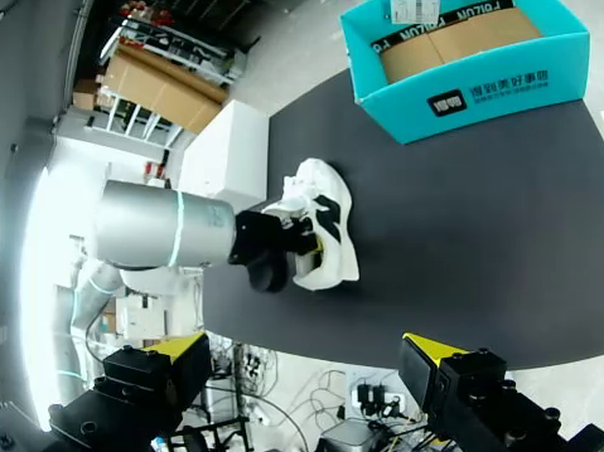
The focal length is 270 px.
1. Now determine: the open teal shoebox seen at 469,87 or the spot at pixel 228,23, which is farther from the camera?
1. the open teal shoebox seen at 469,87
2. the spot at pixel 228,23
2
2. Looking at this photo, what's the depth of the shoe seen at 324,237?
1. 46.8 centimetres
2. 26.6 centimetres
1
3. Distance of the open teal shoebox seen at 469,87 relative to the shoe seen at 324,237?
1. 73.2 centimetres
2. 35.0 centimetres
2
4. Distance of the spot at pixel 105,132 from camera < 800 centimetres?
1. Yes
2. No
1
